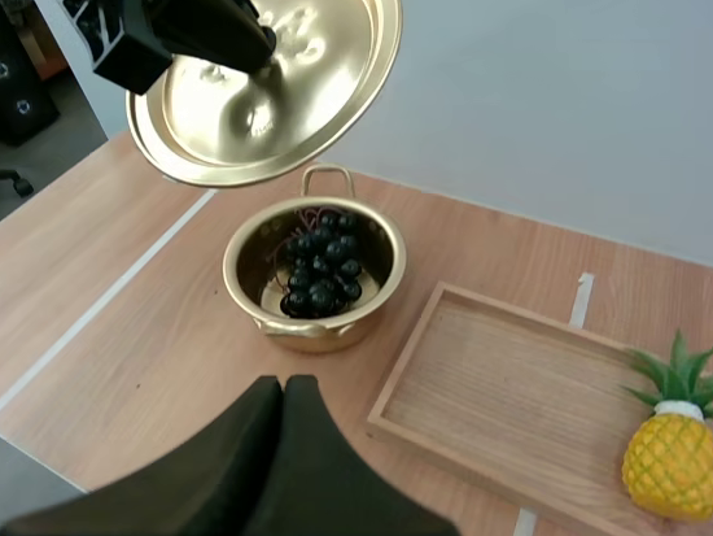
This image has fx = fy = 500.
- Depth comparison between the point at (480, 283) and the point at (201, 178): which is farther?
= point at (480, 283)
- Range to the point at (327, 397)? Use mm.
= 438
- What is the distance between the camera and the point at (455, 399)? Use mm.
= 423
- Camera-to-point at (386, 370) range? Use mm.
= 454
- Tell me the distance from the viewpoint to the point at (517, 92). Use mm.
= 472
